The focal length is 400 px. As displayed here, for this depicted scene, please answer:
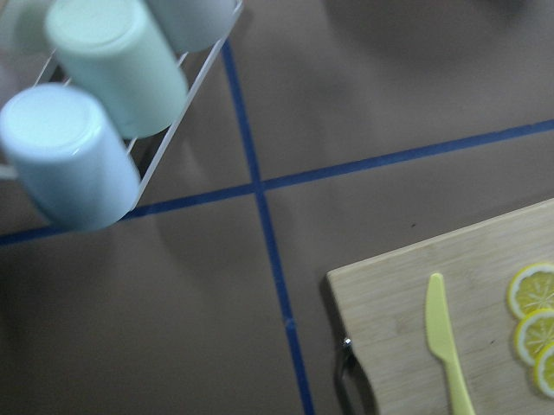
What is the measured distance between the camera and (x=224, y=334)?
0.381 meters

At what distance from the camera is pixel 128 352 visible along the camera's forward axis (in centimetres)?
38.1

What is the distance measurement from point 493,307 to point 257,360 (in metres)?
0.224

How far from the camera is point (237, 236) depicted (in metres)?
0.381

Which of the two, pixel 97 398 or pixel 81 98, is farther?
pixel 97 398

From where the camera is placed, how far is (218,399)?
38.2 centimetres

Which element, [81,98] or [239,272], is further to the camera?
[239,272]

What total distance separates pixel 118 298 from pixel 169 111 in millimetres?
196

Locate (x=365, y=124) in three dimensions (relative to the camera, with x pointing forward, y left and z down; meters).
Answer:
(0.380, -0.083, -0.080)

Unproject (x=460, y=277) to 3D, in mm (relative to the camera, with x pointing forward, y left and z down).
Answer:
(368, -168, 62)

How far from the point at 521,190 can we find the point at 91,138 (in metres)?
0.370

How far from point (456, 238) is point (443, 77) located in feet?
0.497

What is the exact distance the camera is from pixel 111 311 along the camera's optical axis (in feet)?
1.249

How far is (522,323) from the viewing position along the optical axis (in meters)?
0.365

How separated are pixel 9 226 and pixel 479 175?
0.447 meters

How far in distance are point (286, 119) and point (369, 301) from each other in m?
0.186

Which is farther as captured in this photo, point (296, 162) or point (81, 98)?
point (296, 162)

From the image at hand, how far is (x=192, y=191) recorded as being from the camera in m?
0.381

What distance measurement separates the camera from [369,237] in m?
0.381

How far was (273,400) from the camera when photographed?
382 mm

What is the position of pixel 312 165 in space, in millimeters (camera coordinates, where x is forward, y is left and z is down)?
(380, -34, -42)
